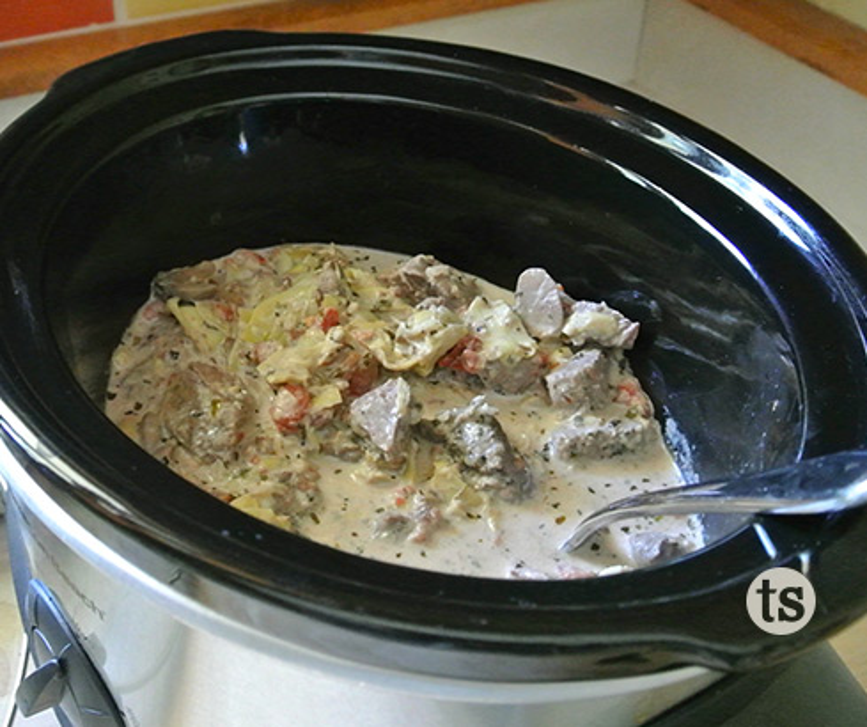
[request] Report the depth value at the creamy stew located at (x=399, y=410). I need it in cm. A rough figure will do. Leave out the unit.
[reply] 65
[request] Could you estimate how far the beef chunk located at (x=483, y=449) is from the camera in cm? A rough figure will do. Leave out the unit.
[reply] 65
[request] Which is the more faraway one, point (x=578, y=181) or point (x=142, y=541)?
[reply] point (x=578, y=181)
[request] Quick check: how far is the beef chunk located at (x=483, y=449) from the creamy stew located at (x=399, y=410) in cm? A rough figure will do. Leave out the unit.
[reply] 3
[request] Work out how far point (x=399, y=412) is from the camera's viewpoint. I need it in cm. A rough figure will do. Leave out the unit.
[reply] 65
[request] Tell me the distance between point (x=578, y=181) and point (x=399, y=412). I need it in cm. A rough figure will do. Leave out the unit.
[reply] 12
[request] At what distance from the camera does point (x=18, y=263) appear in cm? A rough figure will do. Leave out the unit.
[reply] 58
